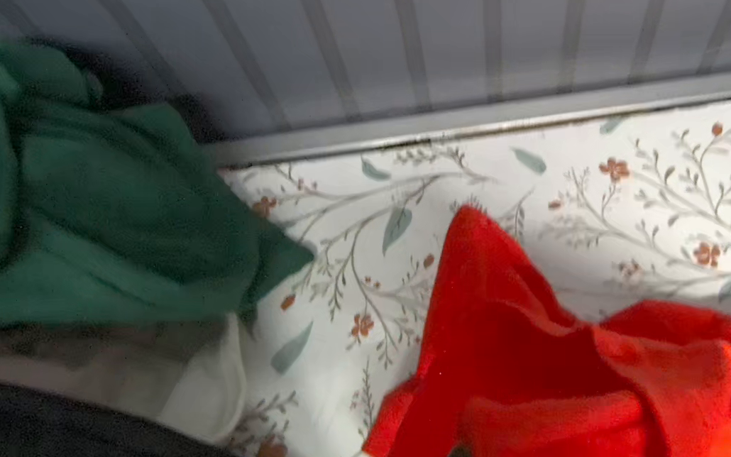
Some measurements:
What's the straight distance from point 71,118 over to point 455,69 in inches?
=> 9.0
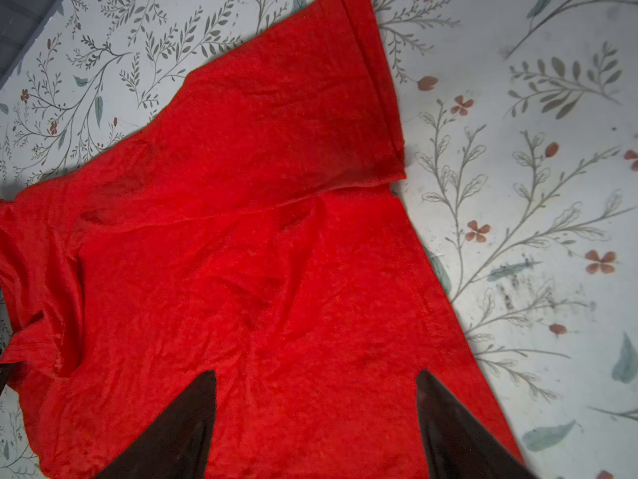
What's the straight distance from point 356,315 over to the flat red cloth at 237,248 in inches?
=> 4.6
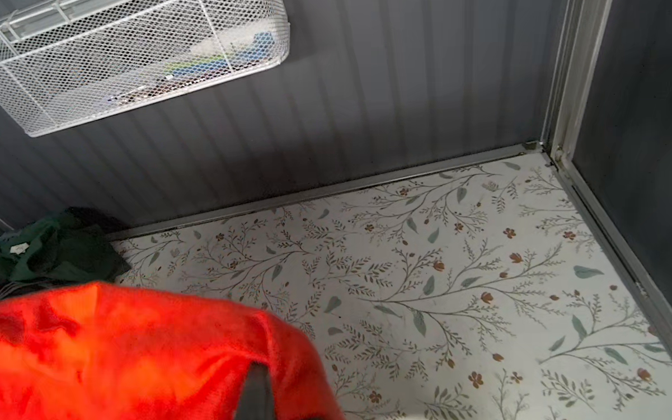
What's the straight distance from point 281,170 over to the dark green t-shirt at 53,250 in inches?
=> 17.9
